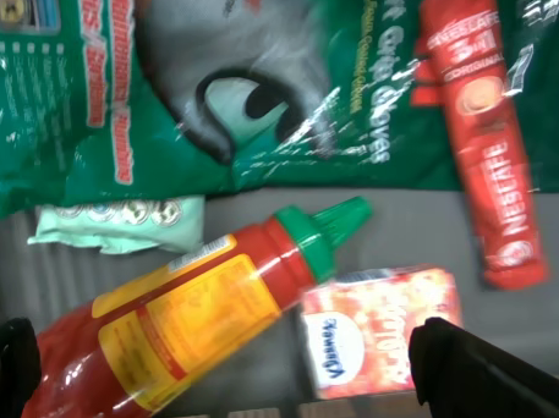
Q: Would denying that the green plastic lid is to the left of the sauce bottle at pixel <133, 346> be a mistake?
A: no
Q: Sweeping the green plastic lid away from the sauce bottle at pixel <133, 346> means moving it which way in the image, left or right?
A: right
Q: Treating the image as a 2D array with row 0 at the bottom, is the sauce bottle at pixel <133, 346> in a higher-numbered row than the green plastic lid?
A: no
